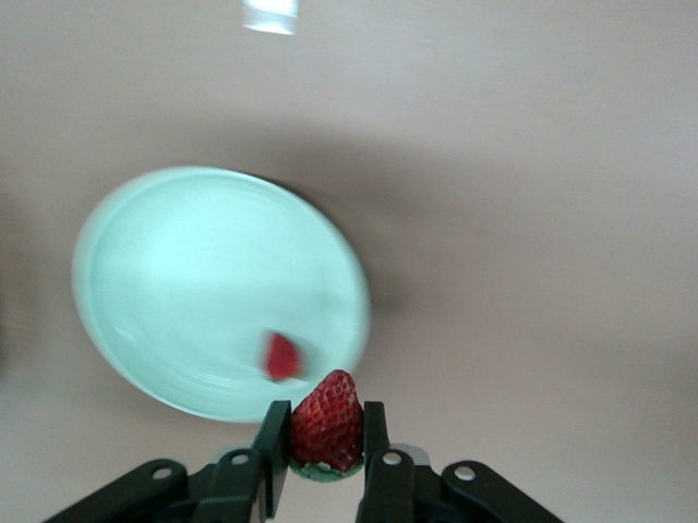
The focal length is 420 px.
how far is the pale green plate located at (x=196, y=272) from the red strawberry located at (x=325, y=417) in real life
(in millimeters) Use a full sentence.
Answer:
The vector from the red strawberry to the pale green plate has a length of 198 mm.
